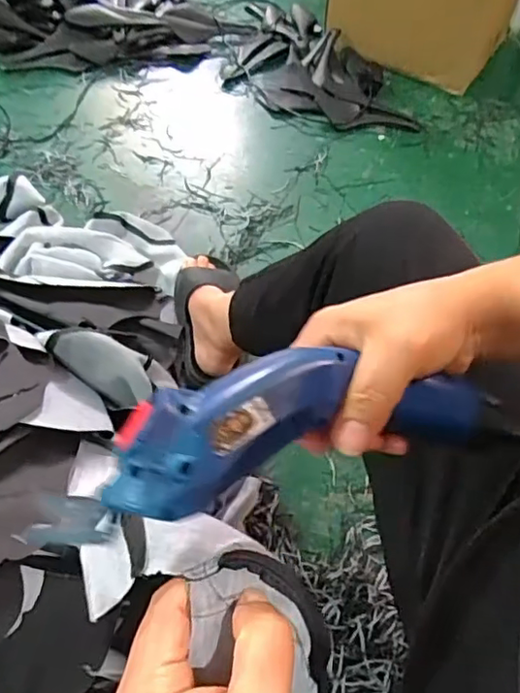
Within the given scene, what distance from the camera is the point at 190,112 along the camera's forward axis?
1250 millimetres

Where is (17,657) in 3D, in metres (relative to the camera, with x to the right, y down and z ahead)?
(-0.201, 0.259, 0.490)

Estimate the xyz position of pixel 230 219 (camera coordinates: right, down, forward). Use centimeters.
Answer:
(-5.5, -23.5, 108.6)

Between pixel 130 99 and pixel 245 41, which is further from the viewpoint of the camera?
pixel 245 41

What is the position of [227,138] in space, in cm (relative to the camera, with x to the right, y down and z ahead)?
(-6.7, -42.8, 120.0)

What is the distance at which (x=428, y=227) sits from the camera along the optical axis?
52.0 centimetres

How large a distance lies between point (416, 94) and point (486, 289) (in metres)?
1.15

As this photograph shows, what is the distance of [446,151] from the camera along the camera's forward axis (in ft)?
4.00

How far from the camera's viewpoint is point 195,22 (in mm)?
1364

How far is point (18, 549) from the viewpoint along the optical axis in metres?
0.49

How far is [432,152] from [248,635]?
116.4cm

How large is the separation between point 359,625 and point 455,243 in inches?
18.03

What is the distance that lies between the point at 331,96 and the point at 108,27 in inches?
20.52

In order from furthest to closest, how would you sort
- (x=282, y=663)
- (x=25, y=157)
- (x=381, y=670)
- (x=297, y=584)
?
(x=25, y=157) → (x=381, y=670) → (x=297, y=584) → (x=282, y=663)

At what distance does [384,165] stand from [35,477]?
916 millimetres

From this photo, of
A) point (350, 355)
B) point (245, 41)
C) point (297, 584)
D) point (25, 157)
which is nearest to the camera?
point (297, 584)

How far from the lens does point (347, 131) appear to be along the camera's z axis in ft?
4.02

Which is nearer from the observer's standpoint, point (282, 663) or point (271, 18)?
point (282, 663)

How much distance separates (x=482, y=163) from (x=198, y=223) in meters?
0.60

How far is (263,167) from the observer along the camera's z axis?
1164 millimetres

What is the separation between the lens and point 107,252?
3.104 ft

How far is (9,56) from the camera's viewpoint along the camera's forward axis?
131.2 cm
